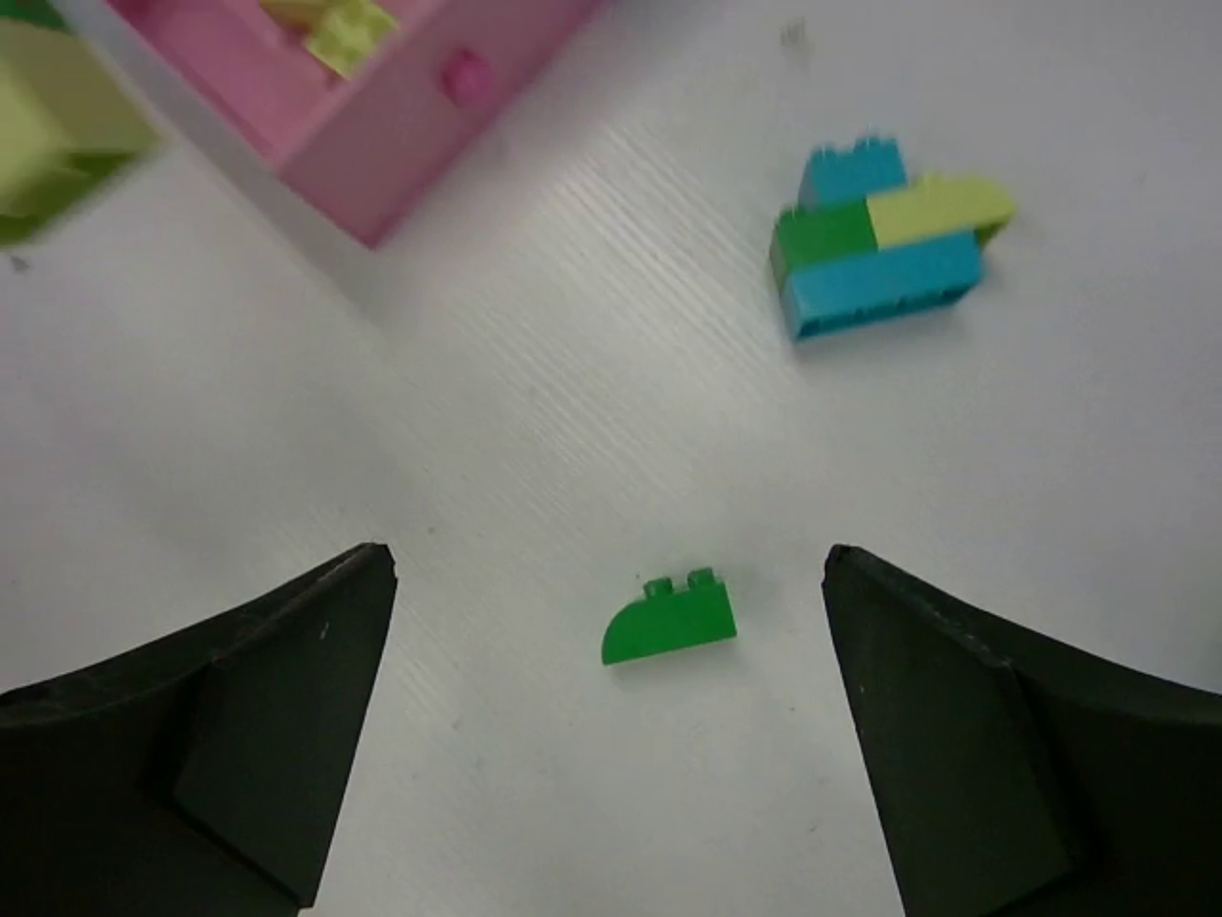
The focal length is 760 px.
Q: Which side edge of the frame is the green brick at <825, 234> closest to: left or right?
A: right
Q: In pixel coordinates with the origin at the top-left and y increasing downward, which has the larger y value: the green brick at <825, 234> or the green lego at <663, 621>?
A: the green lego
